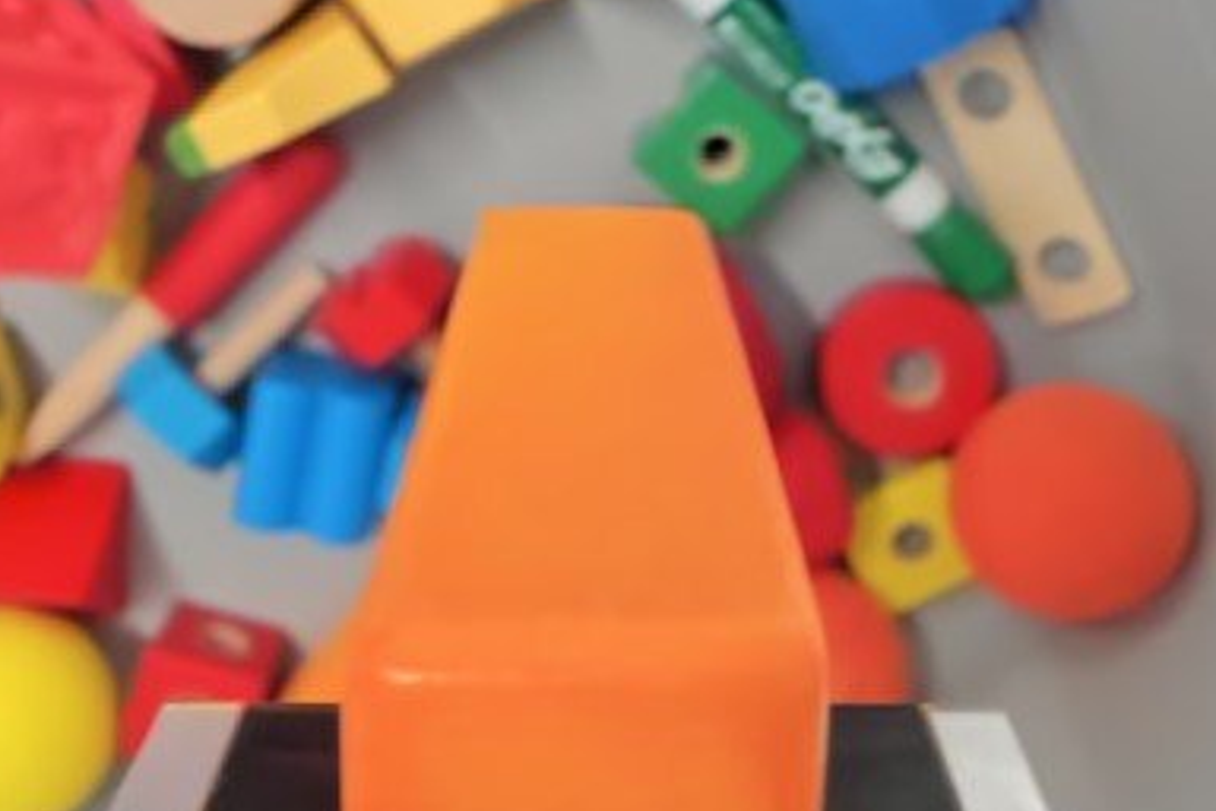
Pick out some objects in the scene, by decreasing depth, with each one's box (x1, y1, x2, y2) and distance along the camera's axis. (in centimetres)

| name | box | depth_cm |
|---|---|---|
| red cube | [120, 602, 294, 757] | 42.7 |
| wooden strip with holes | [922, 32, 1134, 326] | 41.1 |
| red ball | [814, 570, 915, 703] | 40.5 |
| red cube | [314, 238, 456, 371] | 39.7 |
| red ball | [953, 383, 1197, 621] | 39.1 |

